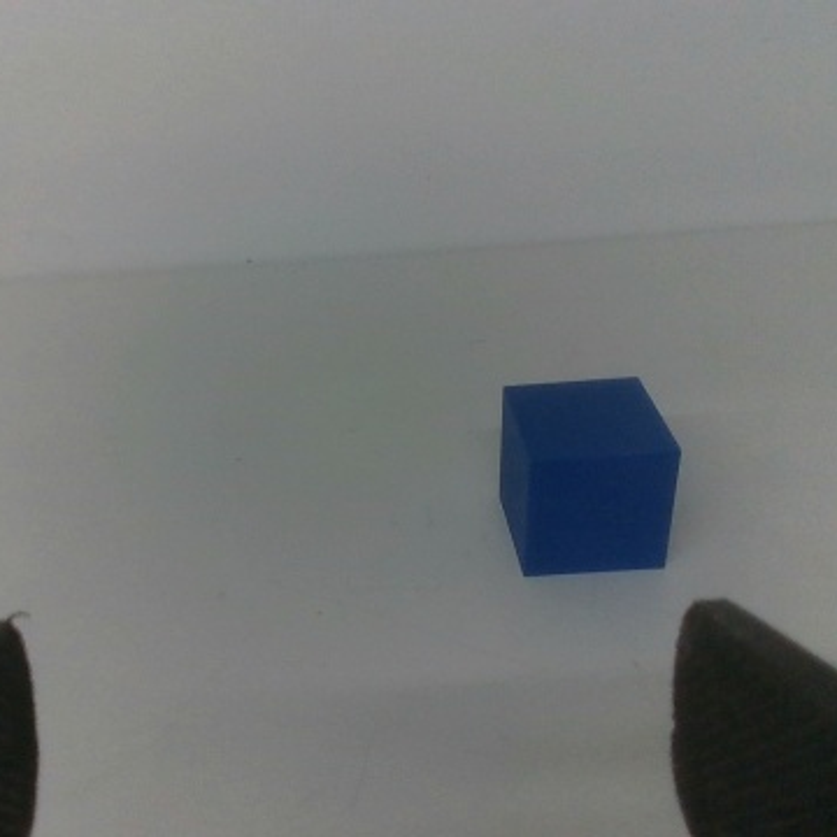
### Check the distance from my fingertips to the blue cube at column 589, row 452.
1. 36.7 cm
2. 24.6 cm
2.

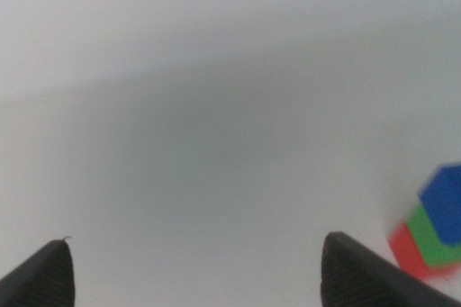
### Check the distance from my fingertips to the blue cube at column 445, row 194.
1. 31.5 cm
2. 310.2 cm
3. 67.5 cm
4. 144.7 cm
1.

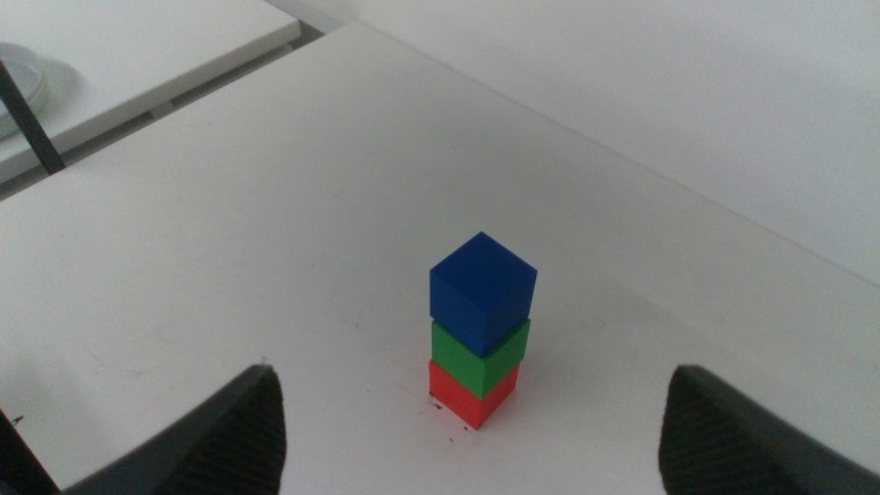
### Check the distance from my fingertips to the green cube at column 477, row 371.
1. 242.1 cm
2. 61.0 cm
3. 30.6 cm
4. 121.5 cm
3.

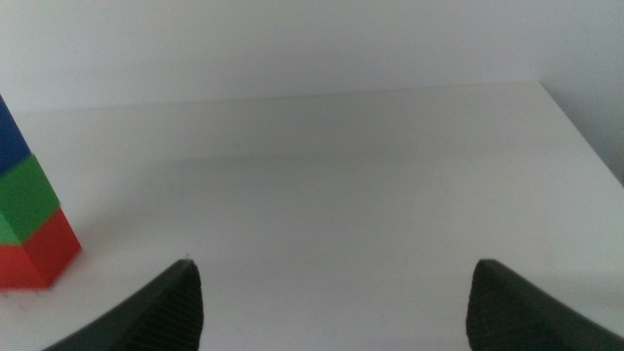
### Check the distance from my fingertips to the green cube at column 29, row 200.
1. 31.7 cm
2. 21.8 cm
1.

